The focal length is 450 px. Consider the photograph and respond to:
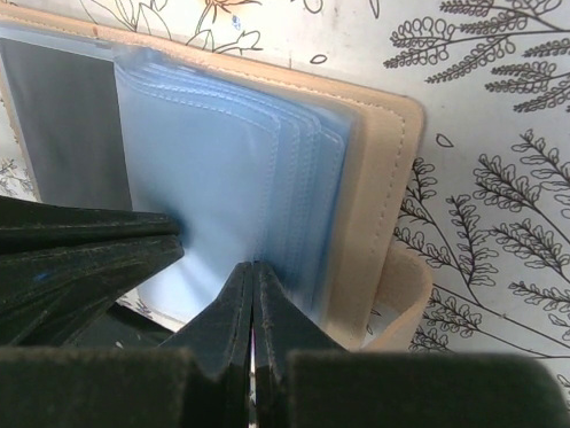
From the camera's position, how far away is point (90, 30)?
142mm

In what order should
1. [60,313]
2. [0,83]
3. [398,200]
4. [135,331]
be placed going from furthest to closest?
[135,331], [0,83], [60,313], [398,200]

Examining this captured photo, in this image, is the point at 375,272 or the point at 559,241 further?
the point at 375,272

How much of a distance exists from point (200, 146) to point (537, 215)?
9.0cm

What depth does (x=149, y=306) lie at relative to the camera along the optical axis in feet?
0.659

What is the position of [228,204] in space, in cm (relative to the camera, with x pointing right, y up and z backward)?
(-1.8, 0.3, -14.0)

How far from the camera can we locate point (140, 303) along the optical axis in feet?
0.699

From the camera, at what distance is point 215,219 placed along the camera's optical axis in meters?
0.146

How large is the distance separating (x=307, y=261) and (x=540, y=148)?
0.067 metres

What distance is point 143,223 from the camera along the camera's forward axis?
0.482ft

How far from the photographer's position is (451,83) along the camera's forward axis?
10.0cm

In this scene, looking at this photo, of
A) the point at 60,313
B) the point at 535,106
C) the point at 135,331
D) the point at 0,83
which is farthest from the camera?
the point at 135,331

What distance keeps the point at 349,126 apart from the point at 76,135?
10.7 centimetres

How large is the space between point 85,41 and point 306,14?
0.077 m

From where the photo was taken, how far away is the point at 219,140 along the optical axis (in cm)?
13.0

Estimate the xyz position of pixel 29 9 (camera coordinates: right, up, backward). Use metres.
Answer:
(-0.091, 0.073, -0.153)

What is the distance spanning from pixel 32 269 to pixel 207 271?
60 mm

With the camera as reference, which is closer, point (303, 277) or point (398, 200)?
point (398, 200)

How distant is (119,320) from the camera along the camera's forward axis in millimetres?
240

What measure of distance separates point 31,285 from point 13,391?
97 mm

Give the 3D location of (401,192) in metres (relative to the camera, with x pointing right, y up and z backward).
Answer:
(0.029, 0.006, -0.116)

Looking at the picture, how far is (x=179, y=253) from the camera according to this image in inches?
6.09

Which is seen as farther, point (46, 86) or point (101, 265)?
point (46, 86)
